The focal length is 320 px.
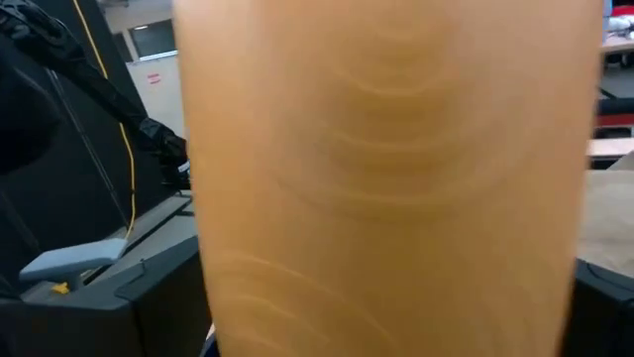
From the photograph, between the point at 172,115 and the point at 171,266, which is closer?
the point at 171,266

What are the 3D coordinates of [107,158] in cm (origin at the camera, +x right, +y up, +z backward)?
(-147.1, 15.3, -221.4)

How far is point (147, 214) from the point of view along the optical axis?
254.4 cm

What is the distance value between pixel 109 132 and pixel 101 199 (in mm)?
472

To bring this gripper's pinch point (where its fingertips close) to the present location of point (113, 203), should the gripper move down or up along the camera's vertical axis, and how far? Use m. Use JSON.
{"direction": "down", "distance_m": 0.149}

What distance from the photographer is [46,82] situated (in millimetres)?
1869

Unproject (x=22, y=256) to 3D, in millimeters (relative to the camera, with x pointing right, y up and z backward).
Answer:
(-1601, -411, -1713)

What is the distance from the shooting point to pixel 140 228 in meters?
2.354

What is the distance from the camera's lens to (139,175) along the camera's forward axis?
96.56 inches

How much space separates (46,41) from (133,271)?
0.692 meters

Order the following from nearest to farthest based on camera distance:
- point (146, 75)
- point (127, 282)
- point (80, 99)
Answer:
point (127, 282)
point (80, 99)
point (146, 75)

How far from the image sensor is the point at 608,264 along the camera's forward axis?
33.9cm

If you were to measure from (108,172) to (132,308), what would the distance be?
8.527ft

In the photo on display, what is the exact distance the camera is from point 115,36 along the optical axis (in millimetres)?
2181

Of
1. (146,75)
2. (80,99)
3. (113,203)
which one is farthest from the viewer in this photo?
(146,75)

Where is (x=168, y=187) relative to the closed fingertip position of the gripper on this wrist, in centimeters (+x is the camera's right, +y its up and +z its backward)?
(-37.0, 0.0, -65.9)

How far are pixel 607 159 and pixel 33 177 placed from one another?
243.6 centimetres

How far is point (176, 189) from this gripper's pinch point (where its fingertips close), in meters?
0.750

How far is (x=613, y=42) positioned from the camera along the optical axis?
5.147 feet

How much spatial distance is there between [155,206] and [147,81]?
43.46 inches

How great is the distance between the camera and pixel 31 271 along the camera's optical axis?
0.844 meters

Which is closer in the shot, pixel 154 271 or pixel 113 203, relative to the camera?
pixel 154 271

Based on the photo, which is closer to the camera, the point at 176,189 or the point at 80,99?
the point at 176,189

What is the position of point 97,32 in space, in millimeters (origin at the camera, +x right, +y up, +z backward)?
(-1428, 956, -2047)

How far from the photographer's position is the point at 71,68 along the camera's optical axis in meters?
0.578

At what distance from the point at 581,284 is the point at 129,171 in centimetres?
273.8

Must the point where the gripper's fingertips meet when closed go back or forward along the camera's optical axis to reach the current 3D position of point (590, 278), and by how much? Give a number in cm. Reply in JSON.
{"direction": "back", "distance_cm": 4.4}
